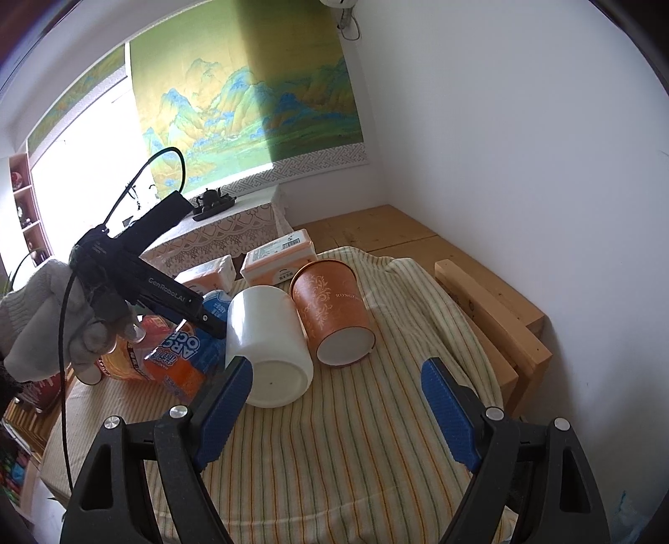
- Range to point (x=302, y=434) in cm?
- ~18.0 centimeters
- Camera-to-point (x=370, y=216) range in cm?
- ~166.4 centimeters
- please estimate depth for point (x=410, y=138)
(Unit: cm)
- ~113.1 centimeters
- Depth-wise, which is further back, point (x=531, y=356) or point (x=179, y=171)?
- point (x=179, y=171)
